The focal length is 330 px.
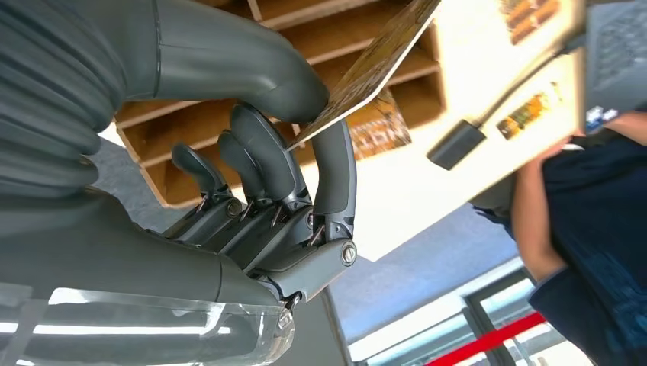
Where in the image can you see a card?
(374, 69)

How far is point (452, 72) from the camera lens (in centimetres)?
40.3

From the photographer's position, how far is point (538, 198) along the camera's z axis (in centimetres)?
77.5

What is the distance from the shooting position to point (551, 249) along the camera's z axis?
0.765 metres
